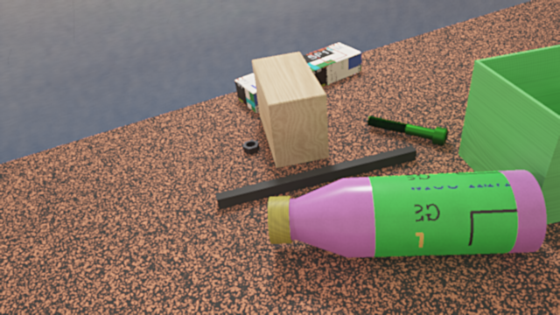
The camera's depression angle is 36°.
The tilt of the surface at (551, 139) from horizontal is 90°.
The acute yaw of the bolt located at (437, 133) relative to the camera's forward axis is 54°.
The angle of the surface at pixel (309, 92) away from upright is 89°.
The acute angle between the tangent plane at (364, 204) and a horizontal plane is 28°.
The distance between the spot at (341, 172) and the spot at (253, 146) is 9 centimetres.
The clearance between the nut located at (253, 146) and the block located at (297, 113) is 1 centimetre.
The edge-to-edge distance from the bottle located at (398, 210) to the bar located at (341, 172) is 4 centimetres.
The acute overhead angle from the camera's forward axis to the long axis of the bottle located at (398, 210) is 83°.
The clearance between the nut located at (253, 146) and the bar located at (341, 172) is 5 centimetres.
